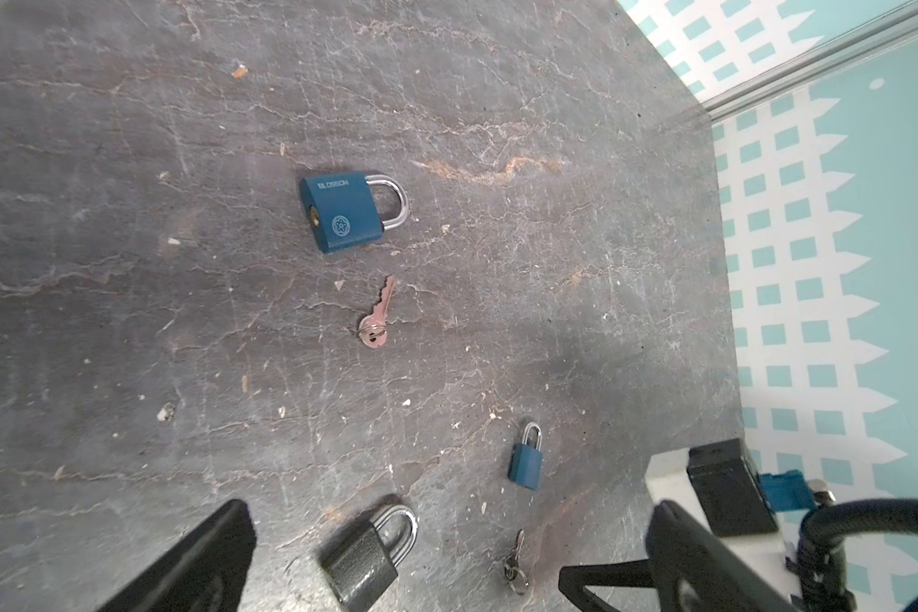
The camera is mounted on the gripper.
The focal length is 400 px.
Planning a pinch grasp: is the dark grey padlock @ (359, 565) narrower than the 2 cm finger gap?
no
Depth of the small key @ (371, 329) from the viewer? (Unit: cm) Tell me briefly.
Depth: 22.6 cm.
